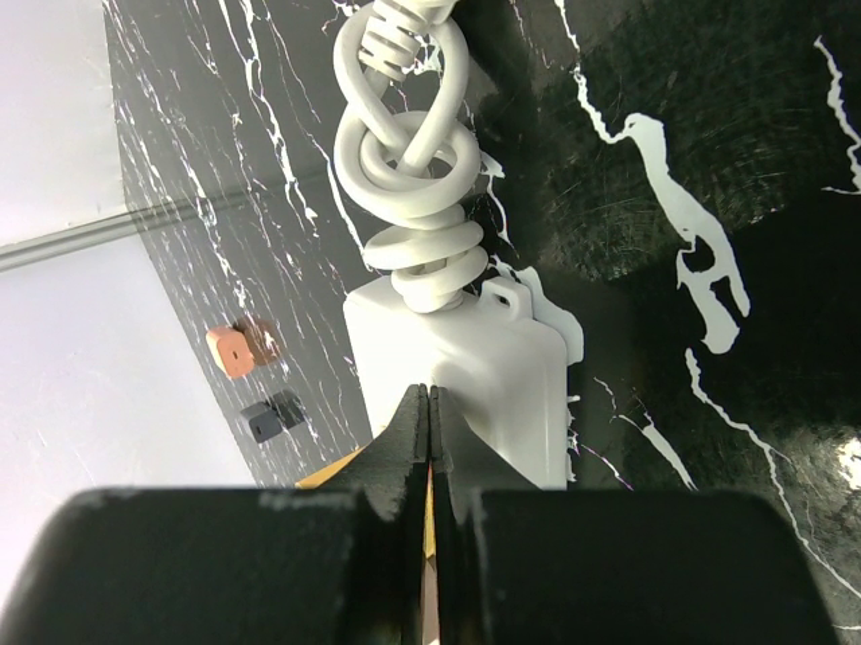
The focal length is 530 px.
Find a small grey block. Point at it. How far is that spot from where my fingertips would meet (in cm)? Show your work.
Where the fingertips would meet: pixel (429, 397), depth: about 14.9 cm
Small grey block: pixel (261, 419), depth: about 50.7 cm
Ahead = object depth - fingertip depth = 50.7 - 14.9 = 35.8 cm
Right of the fingertips: about -16.6 cm
Down from the fingertips: about 6.9 cm
Distance = sqrt(ahead^2 + right^2 + down^2) = sqrt(35.8^2 + (-16.6)^2 + 6.9^2) = 40.1 cm
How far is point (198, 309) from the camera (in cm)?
65.9
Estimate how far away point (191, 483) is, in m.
0.888
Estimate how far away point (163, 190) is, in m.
0.540
